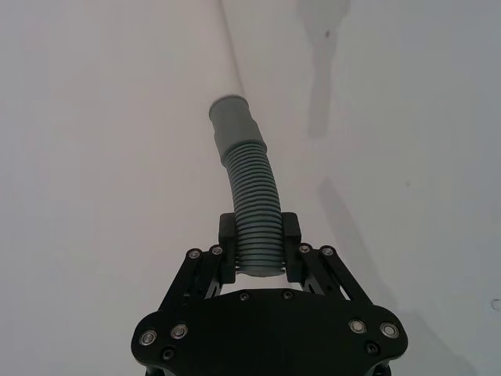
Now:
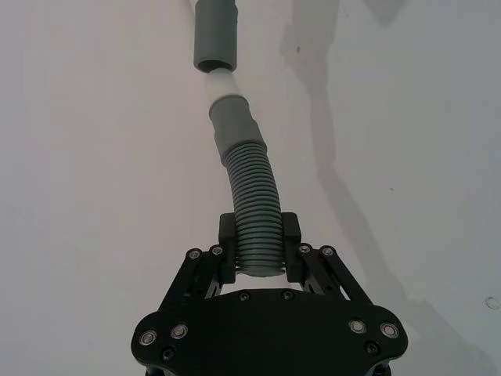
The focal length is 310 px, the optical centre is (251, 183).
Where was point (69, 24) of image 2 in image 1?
out of view
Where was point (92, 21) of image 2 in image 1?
out of view
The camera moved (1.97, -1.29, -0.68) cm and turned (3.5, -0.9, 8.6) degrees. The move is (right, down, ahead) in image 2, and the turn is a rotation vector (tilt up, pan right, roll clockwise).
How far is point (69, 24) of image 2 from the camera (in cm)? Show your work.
Match in image 1: out of view, so can't triangulate
Depth by eye ≈ 34.0 cm
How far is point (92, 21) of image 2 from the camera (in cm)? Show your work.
Match in image 1: out of view, so can't triangulate
Depth by eye ≈ 33.8 cm
